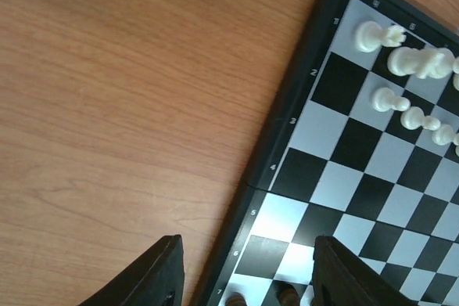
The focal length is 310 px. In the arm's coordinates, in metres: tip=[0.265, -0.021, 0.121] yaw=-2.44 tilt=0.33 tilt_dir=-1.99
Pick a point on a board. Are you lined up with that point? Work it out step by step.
Board: at (336, 169)
Where the gripper would land: (199, 151)
Offset right in the picture: about 0.091 m
Offset up in the picture: about -0.016 m
Picture right, in the arm's axes = (cos(yaw), sin(yaw)) = (cos(-2.44), sin(-2.44)) = (-0.764, -0.645)
Picture up, in the arm's axes = (-sin(yaw), cos(yaw)) = (0.645, -0.764)
Move = offset right * picture right + offset up * picture up = 0.091 * (-0.764, -0.645) + (-0.016) * (0.645, -0.764) = (-0.080, -0.046) m
Target = tip + move = (0.265, -0.021) + (-0.080, -0.046) = (0.185, -0.067) m
Distance to move = sqrt((-0.080)^2 + (-0.046)^2) = 0.092 m
Lined up (within 0.02 m)? 0.092 >= 0.02, so no
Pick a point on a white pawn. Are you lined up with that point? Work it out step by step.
White pawn: at (385, 99)
Where the gripper would land: (199, 151)
Offset right in the picture: about 0.117 m
Offset up in the picture: about 0.030 m
Picture right, in the arm's axes = (cos(yaw), sin(yaw)) = (cos(-2.44), sin(-2.44)) = (-0.764, -0.645)
Picture up, in the arm's axes = (-sin(yaw), cos(yaw)) = (0.645, -0.764)
Move = offset right * picture right + offset up * picture up = 0.117 * (-0.764, -0.645) + 0.030 * (0.645, -0.764) = (-0.070, -0.098) m
Target = tip + move = (0.265, -0.021) + (-0.070, -0.098) = (0.195, -0.119) m
Distance to move = sqrt((-0.070)^2 + (-0.098)^2) = 0.120 m
Lined up (within 0.02 m)? 0.120 >= 0.02, so no
